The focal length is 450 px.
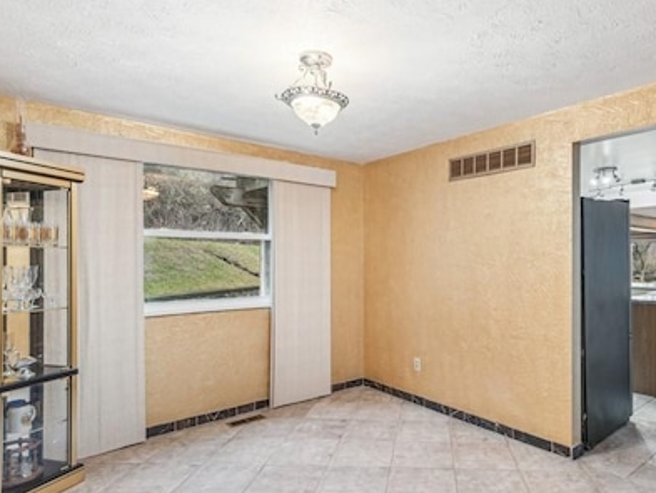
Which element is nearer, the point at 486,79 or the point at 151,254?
the point at 486,79

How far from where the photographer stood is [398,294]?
14.7 ft

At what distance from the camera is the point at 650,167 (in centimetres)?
454

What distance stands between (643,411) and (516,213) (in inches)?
90.2

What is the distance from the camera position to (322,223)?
4.61 meters

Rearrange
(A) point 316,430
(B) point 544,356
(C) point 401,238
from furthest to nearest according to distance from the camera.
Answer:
(C) point 401,238
(A) point 316,430
(B) point 544,356

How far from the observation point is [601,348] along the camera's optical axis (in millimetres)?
3165

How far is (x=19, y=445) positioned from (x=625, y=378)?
426 centimetres

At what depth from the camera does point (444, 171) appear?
3.94m

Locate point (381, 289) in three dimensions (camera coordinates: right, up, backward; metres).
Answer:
(0.59, -0.46, -4.72)

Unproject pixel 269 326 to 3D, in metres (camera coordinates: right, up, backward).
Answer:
(-0.51, -0.75, -4.38)

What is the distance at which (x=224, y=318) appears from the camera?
417cm

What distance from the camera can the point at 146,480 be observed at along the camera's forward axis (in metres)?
3.03

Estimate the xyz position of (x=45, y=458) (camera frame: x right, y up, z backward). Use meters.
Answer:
(-1.69, -1.30, -3.09)

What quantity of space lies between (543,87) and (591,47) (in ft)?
1.78

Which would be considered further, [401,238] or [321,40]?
[401,238]

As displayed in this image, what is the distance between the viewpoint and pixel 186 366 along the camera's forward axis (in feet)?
13.0

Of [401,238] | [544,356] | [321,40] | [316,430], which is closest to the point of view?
[321,40]

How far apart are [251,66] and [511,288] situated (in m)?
2.37

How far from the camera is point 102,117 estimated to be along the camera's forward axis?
365 centimetres

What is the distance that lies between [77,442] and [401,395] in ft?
8.61

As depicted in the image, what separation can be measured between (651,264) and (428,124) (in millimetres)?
6781

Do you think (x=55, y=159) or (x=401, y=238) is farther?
(x=401, y=238)
